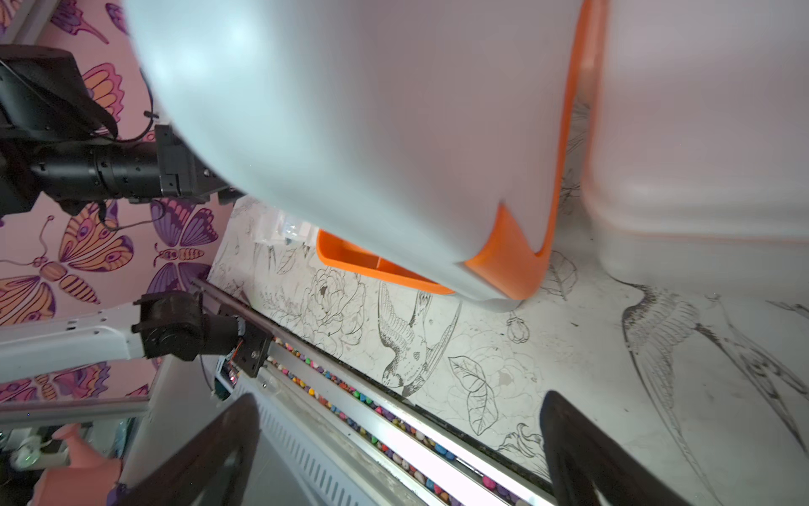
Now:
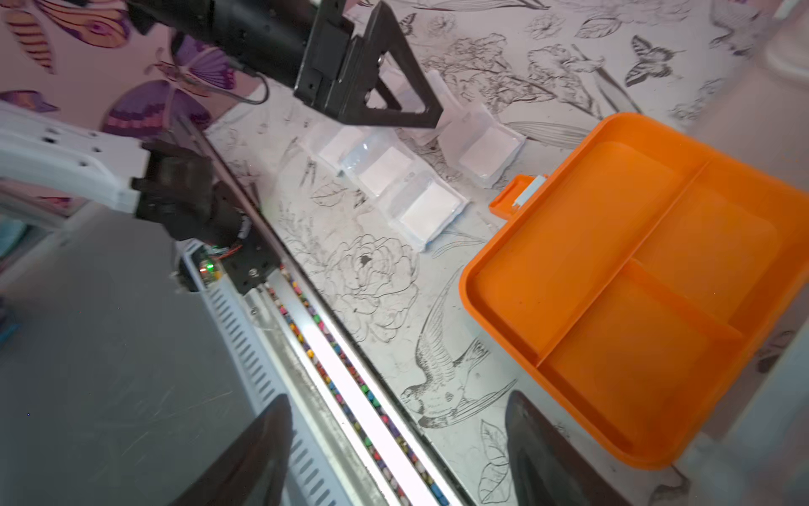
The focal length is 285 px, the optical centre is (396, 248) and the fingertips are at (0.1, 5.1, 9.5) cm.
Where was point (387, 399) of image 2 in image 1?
[374, 391]
